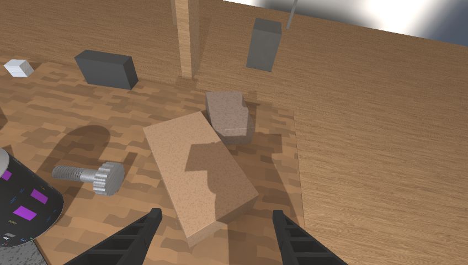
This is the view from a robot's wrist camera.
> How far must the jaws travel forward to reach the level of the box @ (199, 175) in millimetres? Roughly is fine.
136
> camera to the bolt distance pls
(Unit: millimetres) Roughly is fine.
249
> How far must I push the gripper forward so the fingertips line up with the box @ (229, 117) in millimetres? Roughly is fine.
262
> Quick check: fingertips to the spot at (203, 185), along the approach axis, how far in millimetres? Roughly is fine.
123
